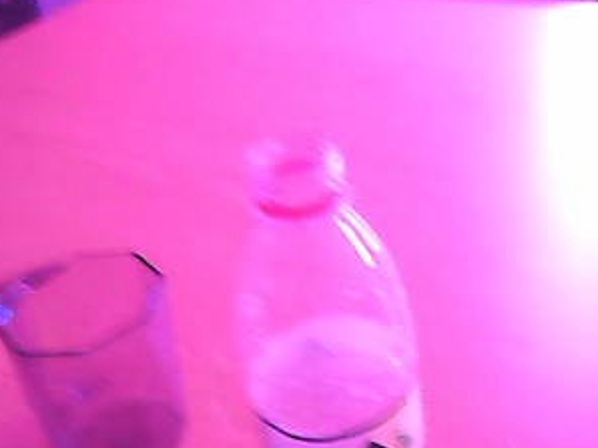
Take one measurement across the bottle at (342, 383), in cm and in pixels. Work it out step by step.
Real size ≈ 6.2 cm
Endpoints: (250, 400), (416, 371)
Size in pixels = sqrt((416 - 250)^2 + (400 - 371)^2) = 169 px
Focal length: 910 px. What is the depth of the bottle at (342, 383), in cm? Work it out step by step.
Distance from the camera = focal length * real size / size in pixels = 910 * 6.2 / 169 = 33.4 cm
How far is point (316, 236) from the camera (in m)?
0.306
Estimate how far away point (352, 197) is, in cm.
68.7
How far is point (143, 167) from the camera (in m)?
0.764
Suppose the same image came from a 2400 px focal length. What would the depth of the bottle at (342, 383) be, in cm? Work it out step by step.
Distance from the camera = focal length * real size / size in pixels = 2400 * 6.2 / 169 = 88.0 cm
